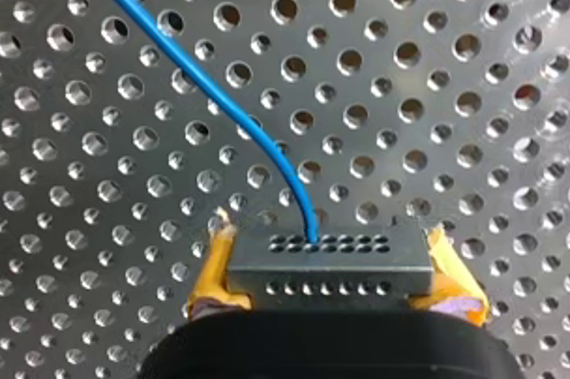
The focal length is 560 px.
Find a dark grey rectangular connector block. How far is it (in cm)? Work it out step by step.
Position in the image: (366, 269)
Opposite edges: (228, 272), (429, 263)
Size in the image = sqrt((429 - 228)^2 + (272 - 263)^2) = 201 px
Real size: about 4.0 cm
Distance = focal length * real size / size in the image = 560 * 4.0 / 201 = 11.1 cm
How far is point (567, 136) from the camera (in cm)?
20.6
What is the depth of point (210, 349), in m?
0.081
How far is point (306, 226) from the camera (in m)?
0.119
